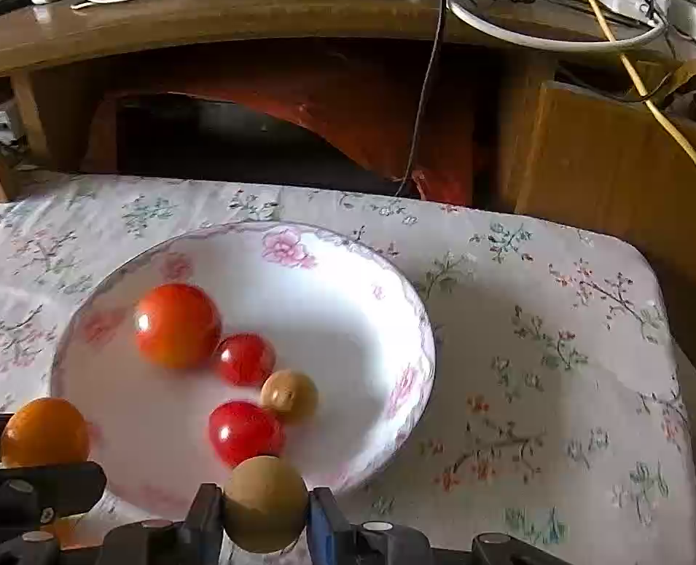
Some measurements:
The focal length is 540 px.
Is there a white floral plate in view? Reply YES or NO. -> YES.
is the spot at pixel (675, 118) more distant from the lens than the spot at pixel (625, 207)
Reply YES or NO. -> NO.
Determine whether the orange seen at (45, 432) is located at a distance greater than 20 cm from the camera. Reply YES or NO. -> NO.
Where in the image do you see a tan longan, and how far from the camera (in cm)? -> (289, 396), 22.8 cm
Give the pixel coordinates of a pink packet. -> Not in view.
